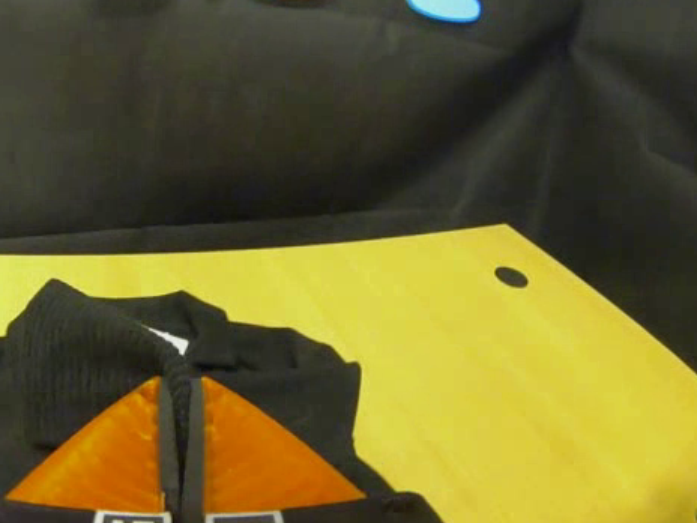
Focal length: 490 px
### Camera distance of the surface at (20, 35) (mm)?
About 352 mm.

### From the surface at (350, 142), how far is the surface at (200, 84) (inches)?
About 9.1 in.

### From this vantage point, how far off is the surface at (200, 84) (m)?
About 0.490 m.

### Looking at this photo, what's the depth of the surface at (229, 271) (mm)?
About 521 mm.

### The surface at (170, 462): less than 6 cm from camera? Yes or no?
No.

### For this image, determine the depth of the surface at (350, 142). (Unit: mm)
About 639 mm.

